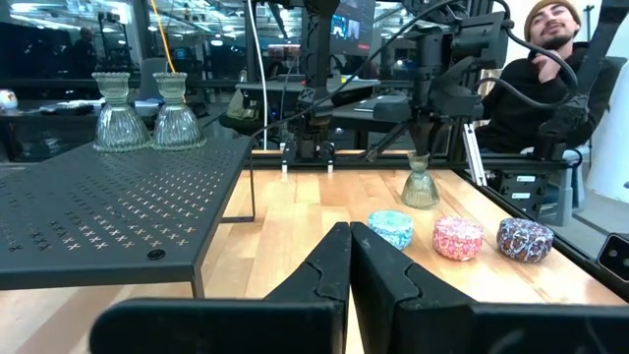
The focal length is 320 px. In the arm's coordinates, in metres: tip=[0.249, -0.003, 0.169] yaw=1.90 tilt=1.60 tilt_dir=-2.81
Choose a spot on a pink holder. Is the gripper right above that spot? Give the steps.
Pink holder: pixel (457, 234)
Spot straight below the gripper: (339, 351)
Offset right in the image ≈ 0.175 m
Offset up in the image ≈ 0.273 m
Image right, in the arm's axes = (cos(yaw), sin(yaw)) = (cos(1.90), sin(1.90)) = (-0.323, 0.946)
Image up, in the arm's axes = (-sin(yaw), cos(yaw)) = (-0.946, -0.323)
Move = offset right * image right + offset up * image up = 0.175 * (-0.323, 0.946) + 0.273 * (-0.946, -0.323) = (-0.315, 0.077) m
Target = tip + move = (0.249, -0.003) + (-0.315, 0.077) = (-0.066, 0.074) m
Distance to move = sqrt((-0.315)^2 + 0.077^2) = 0.324 m
Lined up (within 0.02 m)? 0.324 >= 0.02, so no
